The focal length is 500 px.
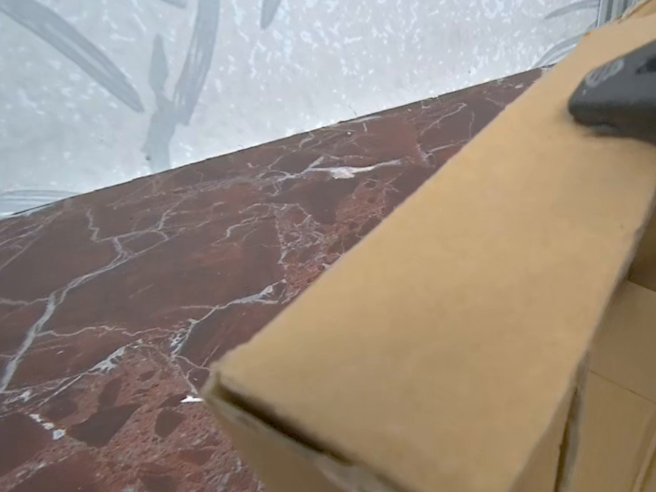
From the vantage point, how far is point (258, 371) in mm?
77

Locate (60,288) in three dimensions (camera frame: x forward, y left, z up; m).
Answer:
(0.393, 0.172, -0.030)

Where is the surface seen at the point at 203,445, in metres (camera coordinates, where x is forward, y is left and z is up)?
(0.261, 0.058, -0.093)

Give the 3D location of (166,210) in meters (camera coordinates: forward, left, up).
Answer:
(0.457, 0.122, 0.024)

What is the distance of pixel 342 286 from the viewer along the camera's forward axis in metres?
0.086

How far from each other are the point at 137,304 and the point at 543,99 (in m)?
0.307

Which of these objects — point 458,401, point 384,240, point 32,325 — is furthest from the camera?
point 32,325

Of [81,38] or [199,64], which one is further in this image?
[199,64]

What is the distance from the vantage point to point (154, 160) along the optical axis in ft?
1.812

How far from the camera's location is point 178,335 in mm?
330

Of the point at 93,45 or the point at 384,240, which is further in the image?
the point at 93,45

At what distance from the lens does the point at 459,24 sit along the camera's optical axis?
0.604 m

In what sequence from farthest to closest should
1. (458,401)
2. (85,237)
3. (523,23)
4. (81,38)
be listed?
(523,23)
(81,38)
(85,237)
(458,401)

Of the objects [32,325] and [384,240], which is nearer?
[384,240]

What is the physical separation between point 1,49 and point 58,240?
0.151m

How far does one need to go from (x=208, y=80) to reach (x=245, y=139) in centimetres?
6.1

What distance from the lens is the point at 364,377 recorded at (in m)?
0.070

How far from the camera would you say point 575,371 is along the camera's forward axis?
0.192 ft

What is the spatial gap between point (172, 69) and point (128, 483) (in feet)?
1.232

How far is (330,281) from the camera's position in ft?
0.288

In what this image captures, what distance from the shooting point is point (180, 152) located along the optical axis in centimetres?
55.8

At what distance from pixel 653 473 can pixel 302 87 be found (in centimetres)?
48.8
